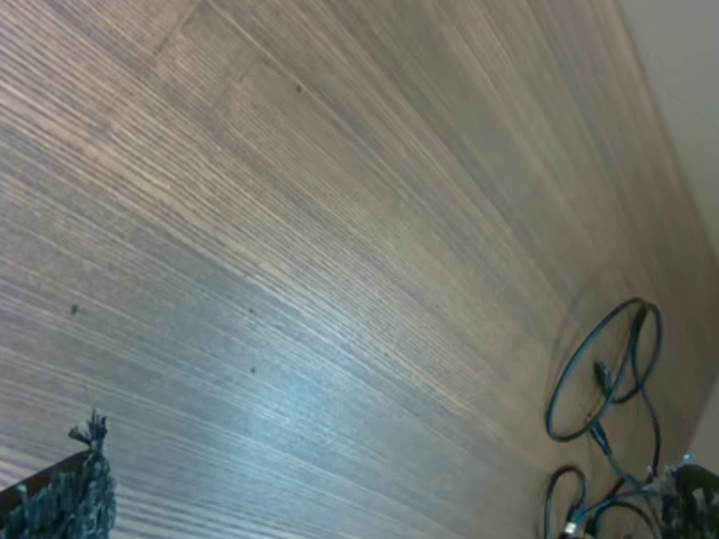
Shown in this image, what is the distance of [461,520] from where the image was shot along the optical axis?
509 mm

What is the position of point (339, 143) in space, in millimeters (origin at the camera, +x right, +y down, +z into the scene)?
(-11, -75, 350)

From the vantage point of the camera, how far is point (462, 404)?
1.567 ft

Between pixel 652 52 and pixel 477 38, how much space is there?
243 millimetres

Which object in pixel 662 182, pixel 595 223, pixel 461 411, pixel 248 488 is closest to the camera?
pixel 248 488

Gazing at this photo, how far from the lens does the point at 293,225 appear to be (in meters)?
0.340

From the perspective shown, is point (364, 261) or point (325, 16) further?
point (364, 261)

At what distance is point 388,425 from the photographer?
1.393ft

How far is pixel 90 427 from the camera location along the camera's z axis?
0.289m

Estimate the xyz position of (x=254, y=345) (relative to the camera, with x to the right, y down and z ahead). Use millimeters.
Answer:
(-60, 44, 339)

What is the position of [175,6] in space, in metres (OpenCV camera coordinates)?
(-0.085, -0.122, 0.276)

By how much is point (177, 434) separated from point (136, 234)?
112 millimetres

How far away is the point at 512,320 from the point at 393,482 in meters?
0.172

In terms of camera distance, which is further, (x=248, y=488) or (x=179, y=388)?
(x=248, y=488)

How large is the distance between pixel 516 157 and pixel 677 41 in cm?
20.9

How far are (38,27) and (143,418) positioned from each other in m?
0.187

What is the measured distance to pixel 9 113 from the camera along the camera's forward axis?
9.63 inches

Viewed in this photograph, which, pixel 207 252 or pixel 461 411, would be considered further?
pixel 461 411

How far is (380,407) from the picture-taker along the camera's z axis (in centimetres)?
41.6

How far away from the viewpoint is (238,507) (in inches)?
13.92

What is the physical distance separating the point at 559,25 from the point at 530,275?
207mm

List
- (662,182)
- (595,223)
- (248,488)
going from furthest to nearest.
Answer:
(662,182) > (595,223) > (248,488)

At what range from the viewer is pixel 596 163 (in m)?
0.537
